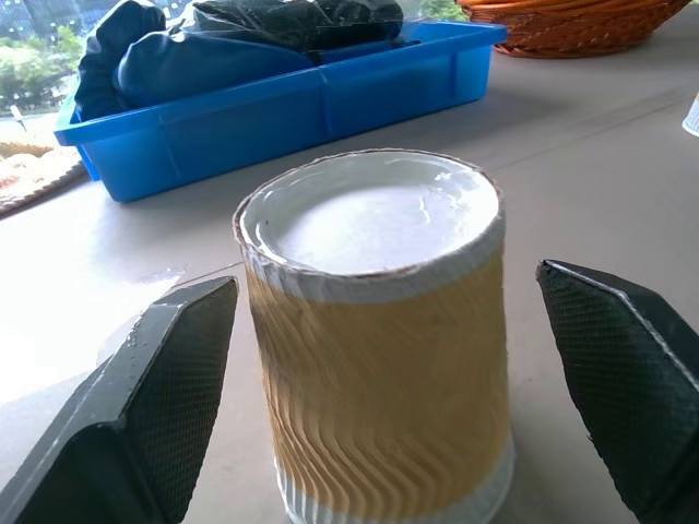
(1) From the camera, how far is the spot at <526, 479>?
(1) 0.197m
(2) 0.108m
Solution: 2
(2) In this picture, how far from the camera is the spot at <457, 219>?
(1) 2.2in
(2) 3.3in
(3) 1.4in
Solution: 2
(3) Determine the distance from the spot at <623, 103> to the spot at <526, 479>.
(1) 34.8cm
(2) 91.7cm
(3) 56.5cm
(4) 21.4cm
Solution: 1
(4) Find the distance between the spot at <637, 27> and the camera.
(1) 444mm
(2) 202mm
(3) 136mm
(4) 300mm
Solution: 1
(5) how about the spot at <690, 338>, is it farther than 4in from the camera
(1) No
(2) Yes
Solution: 1
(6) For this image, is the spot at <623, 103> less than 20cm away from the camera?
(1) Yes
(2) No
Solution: 2
